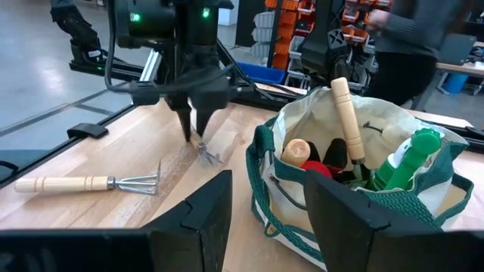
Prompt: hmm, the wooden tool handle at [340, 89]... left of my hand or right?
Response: right

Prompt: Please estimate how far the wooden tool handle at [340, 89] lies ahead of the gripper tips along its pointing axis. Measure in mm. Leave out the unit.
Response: 165

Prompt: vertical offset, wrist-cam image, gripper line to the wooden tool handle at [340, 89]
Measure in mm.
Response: 12 up

